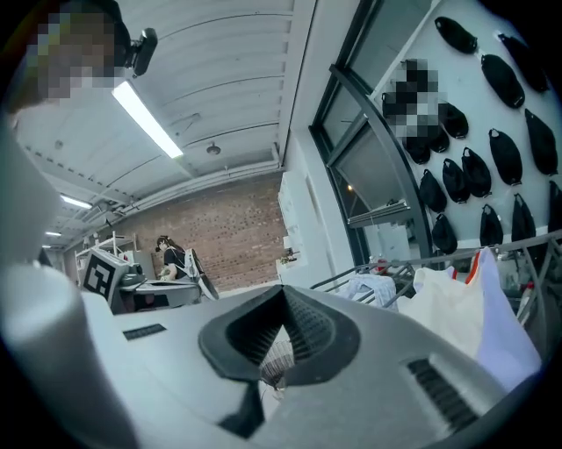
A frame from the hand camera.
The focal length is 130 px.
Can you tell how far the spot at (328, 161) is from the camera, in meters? 1.554 meters
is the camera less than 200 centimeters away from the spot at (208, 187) no
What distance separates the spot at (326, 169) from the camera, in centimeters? 165.0 centimeters
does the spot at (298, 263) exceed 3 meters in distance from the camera no
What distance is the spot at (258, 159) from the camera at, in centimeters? 261.6 centimeters
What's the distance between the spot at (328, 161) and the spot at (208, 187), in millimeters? 2383 millimeters
